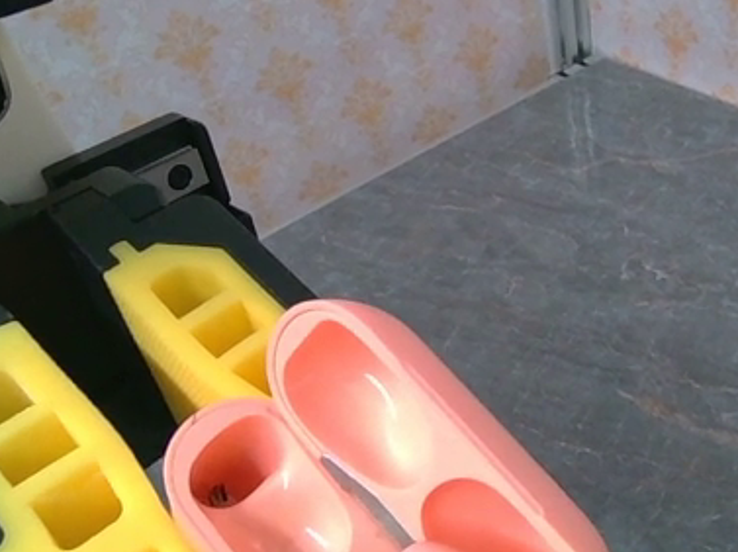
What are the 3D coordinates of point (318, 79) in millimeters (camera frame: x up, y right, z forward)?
(191, -47, 774)

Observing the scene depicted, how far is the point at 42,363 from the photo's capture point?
131mm

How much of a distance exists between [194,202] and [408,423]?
0.074 meters

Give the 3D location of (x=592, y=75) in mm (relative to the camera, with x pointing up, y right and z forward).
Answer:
(212, 236, 798)

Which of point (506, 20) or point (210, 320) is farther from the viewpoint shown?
point (506, 20)

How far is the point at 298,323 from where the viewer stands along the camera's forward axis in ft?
0.366

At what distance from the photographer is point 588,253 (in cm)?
58.2

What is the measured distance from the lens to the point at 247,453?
4.54 inches

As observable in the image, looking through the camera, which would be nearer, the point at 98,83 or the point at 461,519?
the point at 461,519

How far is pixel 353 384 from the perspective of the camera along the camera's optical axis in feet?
0.365

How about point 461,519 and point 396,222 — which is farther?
point 396,222

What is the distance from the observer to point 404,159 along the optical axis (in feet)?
2.647

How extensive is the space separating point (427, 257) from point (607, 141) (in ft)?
0.696

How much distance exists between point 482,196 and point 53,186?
54.4 cm

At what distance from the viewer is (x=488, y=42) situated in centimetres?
84.8

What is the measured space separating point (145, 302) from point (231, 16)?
62.2cm

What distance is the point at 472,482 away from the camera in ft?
0.317
